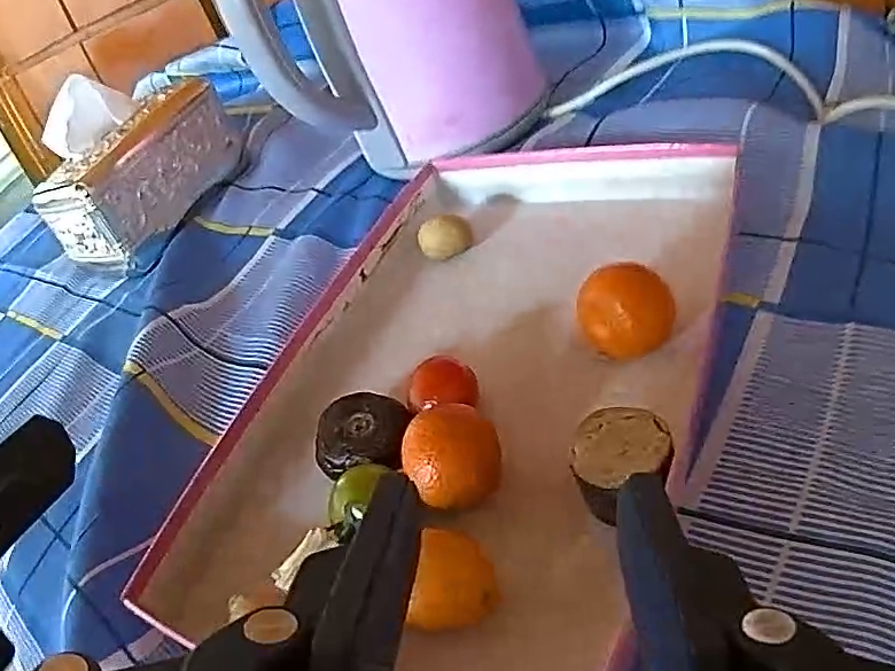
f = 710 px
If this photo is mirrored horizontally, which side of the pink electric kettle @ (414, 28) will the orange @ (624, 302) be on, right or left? Left.
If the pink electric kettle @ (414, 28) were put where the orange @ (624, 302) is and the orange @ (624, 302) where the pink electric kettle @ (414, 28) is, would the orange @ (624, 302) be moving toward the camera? No.
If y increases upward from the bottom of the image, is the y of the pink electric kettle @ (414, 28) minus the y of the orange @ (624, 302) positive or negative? Positive.
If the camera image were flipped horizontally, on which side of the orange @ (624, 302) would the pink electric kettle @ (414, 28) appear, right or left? Right.
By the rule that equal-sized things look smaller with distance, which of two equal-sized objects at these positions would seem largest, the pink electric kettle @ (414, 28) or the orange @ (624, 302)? The orange.
